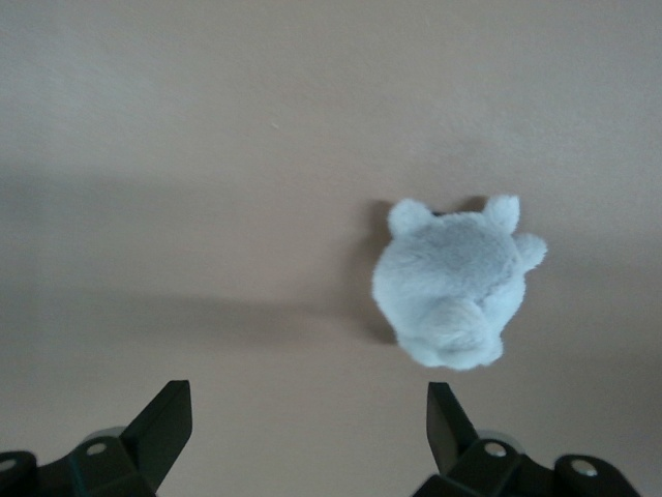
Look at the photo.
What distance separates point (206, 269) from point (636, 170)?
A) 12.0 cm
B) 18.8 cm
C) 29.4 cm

C) 29.4 cm

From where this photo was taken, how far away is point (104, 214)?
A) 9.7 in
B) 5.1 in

A) 9.7 in

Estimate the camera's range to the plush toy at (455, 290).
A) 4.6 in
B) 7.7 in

B) 7.7 in

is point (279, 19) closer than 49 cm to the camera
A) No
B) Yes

B) Yes

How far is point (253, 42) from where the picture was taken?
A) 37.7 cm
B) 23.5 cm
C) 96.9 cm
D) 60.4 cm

B) 23.5 cm

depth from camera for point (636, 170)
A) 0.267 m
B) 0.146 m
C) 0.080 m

A) 0.267 m

